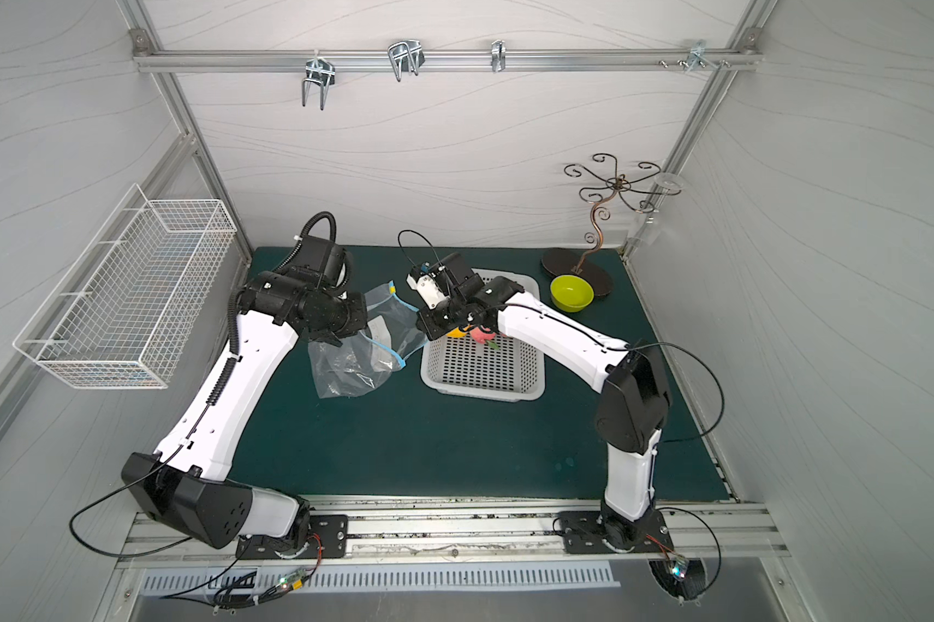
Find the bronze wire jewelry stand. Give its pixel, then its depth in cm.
(557, 263), 119.1 cm
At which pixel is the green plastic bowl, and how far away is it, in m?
(571, 293), 1.118 m
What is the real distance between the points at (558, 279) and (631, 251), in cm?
32.3
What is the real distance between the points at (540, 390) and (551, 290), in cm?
33.5
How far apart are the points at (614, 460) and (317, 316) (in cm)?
48.1
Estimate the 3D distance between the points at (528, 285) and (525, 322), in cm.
46.3
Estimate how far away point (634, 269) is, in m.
1.261
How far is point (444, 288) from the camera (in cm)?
69.2
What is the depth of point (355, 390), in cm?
88.5
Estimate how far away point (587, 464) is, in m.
0.836
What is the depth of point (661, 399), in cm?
53.3
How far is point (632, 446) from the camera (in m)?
0.507
